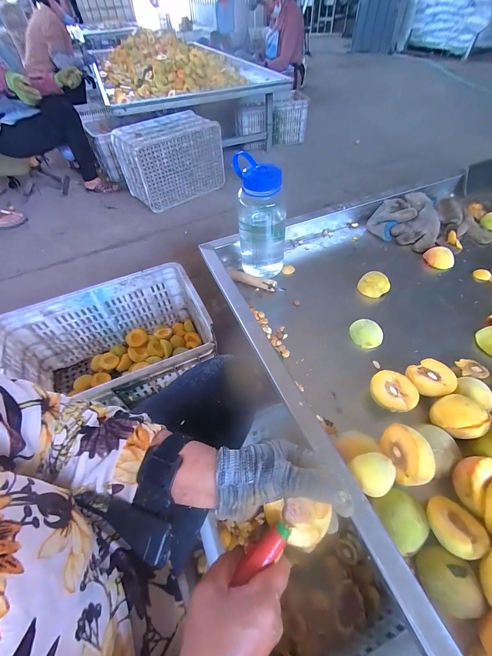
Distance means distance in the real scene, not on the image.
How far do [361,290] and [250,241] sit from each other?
25.7 centimetres

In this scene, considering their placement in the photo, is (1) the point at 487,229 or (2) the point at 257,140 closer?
(1) the point at 487,229

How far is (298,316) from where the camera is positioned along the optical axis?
523mm

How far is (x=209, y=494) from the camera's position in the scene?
256 millimetres

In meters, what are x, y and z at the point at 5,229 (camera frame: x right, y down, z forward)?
(-1.321, -0.544, 1.494)

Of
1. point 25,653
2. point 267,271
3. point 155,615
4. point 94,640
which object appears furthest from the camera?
point 267,271

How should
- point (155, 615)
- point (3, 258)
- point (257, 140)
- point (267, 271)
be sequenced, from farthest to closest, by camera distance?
point (257, 140) > point (3, 258) > point (267, 271) > point (155, 615)

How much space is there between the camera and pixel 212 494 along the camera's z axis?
0.838 ft

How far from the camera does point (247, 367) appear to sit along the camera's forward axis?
0.470 meters

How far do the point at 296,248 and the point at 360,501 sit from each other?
0.519 m

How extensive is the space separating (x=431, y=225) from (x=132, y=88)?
1918 millimetres

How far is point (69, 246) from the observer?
54.99 inches

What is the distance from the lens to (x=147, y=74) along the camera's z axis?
153.1 centimetres

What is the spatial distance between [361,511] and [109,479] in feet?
0.839

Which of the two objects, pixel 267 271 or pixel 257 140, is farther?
pixel 257 140

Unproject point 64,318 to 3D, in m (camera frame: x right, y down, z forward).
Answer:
(-0.533, -0.029, 0.800)

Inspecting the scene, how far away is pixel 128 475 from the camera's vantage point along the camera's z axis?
26.0 cm

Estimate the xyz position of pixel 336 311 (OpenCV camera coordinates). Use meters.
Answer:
(0.181, -0.033, 0.539)

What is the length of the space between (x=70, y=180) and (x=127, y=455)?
6.930 ft

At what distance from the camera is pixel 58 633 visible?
0.173m

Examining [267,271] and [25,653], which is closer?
[25,653]

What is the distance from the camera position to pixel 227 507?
0.806 feet

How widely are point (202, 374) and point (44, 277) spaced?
124.0 centimetres
